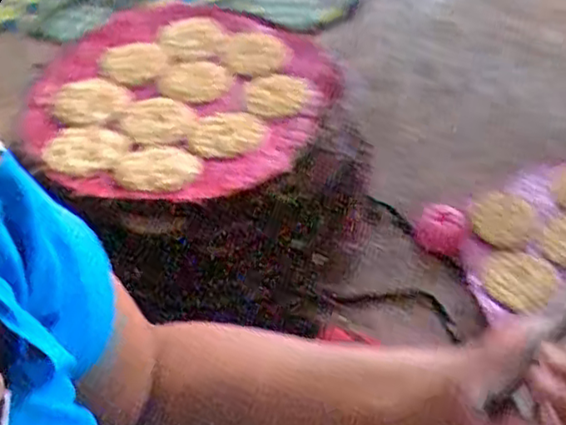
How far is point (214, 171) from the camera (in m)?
0.701
